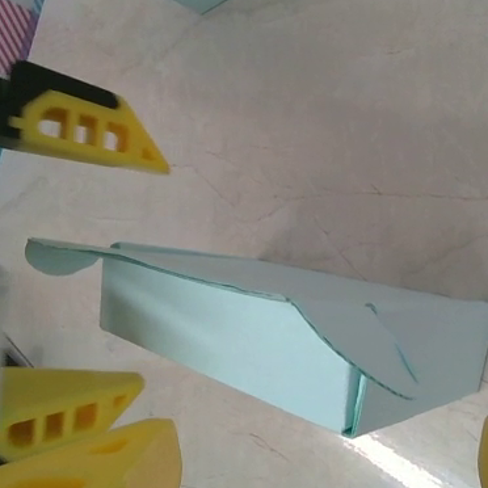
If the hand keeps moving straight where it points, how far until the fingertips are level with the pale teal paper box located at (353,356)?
0.052 m more.

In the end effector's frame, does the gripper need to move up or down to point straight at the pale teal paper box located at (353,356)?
Shift down.

